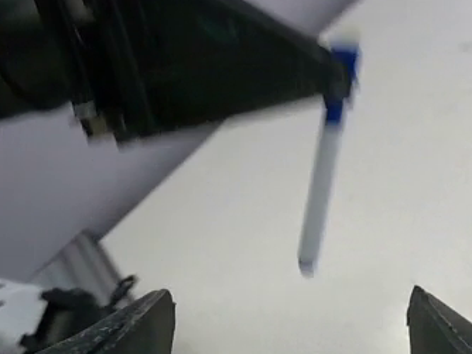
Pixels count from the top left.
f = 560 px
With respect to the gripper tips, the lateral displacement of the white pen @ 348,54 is 20 mm to the right.
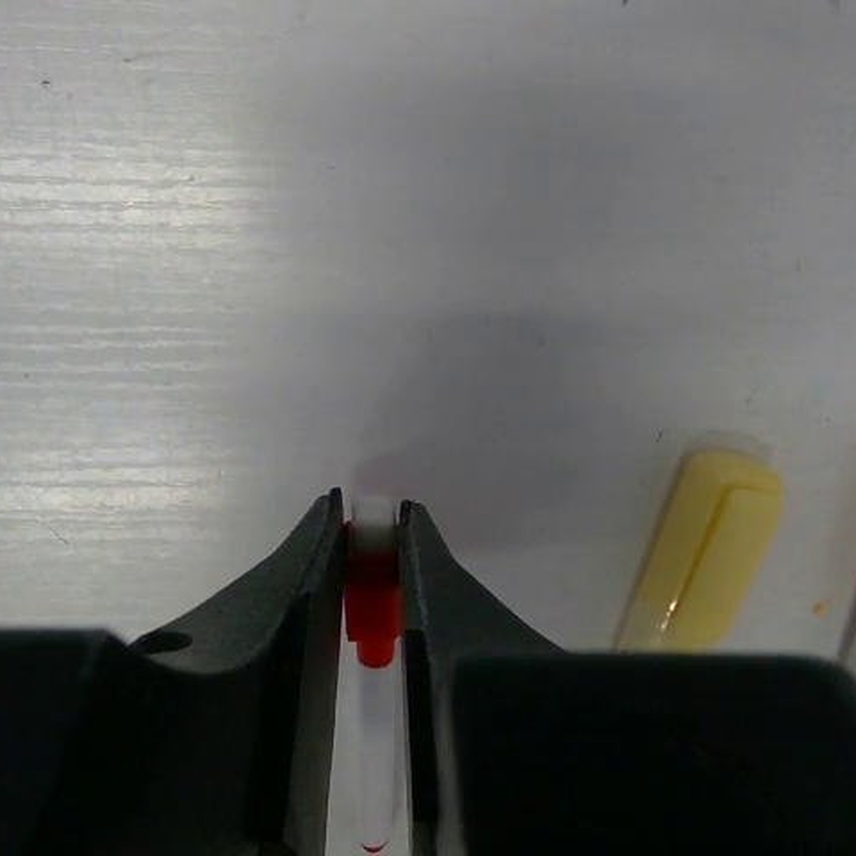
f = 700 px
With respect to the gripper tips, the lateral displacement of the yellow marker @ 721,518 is 80 mm to the right.
